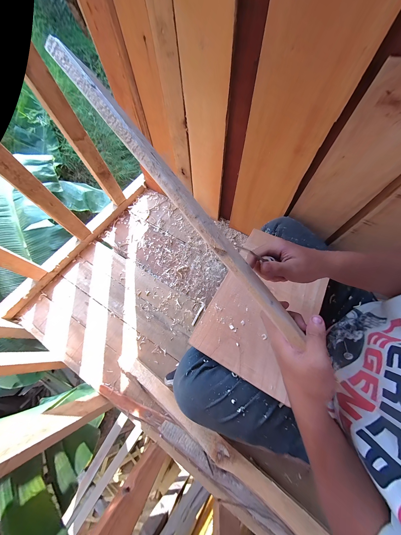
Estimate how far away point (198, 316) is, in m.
0.59
